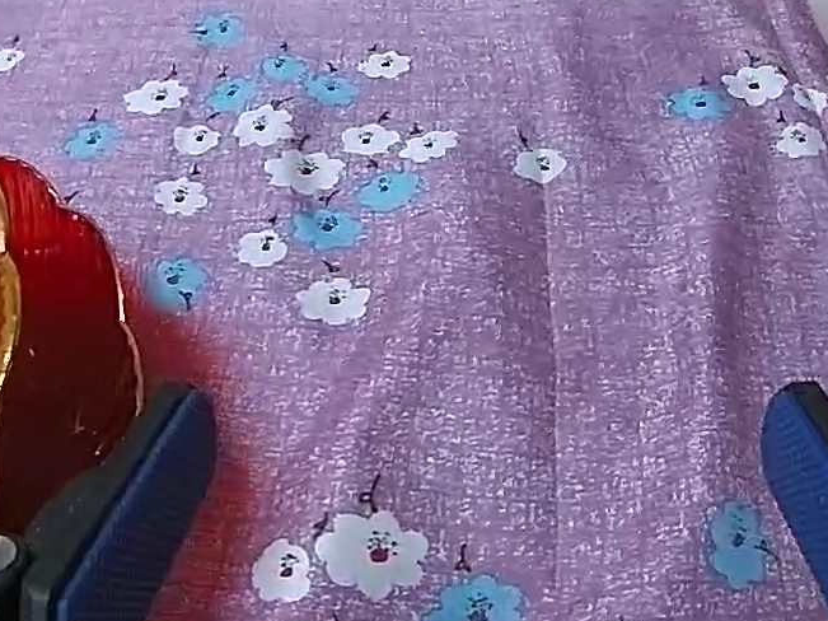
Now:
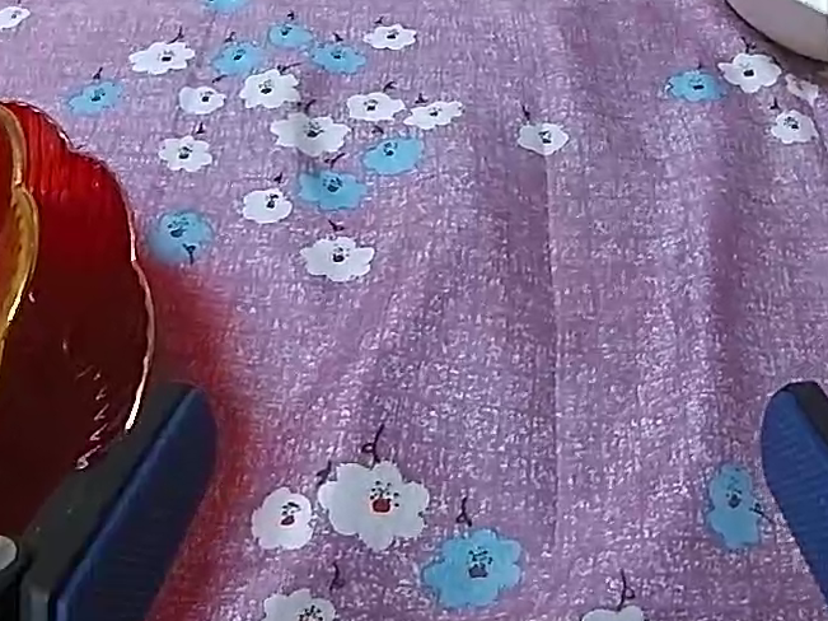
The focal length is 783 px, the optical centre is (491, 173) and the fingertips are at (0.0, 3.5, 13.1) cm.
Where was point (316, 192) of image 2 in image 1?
[310, 232]
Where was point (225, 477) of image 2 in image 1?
[226, 524]
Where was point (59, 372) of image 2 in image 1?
[57, 421]
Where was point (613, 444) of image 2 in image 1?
[614, 484]
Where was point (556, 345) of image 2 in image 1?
[555, 384]
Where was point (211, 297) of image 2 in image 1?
[208, 344]
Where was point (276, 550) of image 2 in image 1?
[275, 602]
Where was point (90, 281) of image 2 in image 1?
[78, 343]
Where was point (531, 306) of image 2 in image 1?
[528, 344]
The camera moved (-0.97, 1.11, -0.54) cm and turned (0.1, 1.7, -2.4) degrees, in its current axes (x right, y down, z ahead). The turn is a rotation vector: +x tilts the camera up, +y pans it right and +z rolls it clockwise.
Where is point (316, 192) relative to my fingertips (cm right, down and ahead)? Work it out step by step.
Same point in image 1: (310, 232)
Lens distortion: small
Corrected for the turn = (310, 232) rotated by (-0.1, -1.7, 2.4) degrees = (283, 226)
Shift in y = 226 - 192 = 34 px
Pixels from centre = 226 - 173 = 53 px
Depth = (focal length * move down - pixels from centre * move ahead) / shift = (783 * 1.11 - 53 * (-0.54)) / 34 = (869.13 - (-28.62)) / 34 = 897.75 / 34 = 26.4 cm
Right of the camera = (x - centre x) * depth / focal length = (316 - 491) * 26.4 / 783 = -5.9 cm
Down from the camera = (y - centre y) * depth / focal length = (192 - 173) * 26.4 / 783 = 0.6 cm
Offset = (right, down, depth) - fingertips = (-5.9, 0.6, 26.4) - (0.0, 3.5, 13.1) = (-5.9, -2.9, 13.3) cm
If I closed now, would that point be between the fingertips? no
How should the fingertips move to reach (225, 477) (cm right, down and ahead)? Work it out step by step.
Same point in image 1: (226, 524)
Lens distortion: too large to triangulate
Depth by eye ≈ 18.3 cm
Right of the camera ≈ -6.9 cm
Down from the camera ≈ 7.8 cm
Offset = (right, down, depth) - fingertips = (-6.9, 7.8, 18.3) - (0.0, 3.5, 13.1) = (-6.9, 4.3, 5.2) cm
If I closed now, would that point be between the fingertips? no
